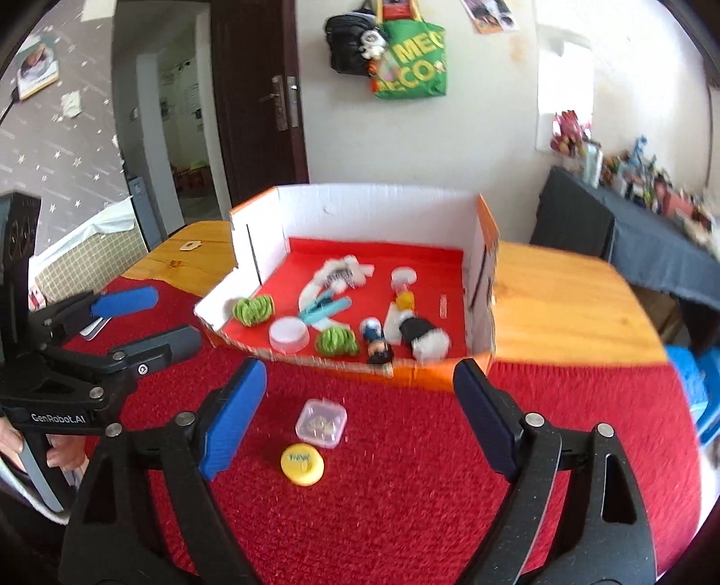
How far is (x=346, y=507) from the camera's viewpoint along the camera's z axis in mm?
145

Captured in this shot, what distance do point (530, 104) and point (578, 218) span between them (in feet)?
2.013

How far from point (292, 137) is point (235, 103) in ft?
1.782

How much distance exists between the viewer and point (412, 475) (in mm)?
161

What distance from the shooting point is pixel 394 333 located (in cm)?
27.5

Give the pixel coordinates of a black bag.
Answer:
(348,43)

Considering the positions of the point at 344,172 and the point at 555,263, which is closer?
the point at 555,263

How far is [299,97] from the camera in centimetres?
96.7

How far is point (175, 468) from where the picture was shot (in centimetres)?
4.7

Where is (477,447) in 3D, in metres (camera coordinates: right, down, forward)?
(0.092, 0.123, 0.173)

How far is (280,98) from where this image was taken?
95.2 cm

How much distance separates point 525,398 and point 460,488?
0.100 meters

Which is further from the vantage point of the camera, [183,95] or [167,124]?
[167,124]

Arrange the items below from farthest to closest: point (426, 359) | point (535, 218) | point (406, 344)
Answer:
1. point (535, 218)
2. point (406, 344)
3. point (426, 359)

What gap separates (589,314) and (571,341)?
7.8 centimetres

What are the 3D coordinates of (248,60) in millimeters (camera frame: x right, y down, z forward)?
(-532, -1106, 937)

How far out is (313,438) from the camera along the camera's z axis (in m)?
0.181

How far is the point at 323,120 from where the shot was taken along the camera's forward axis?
4.180 ft
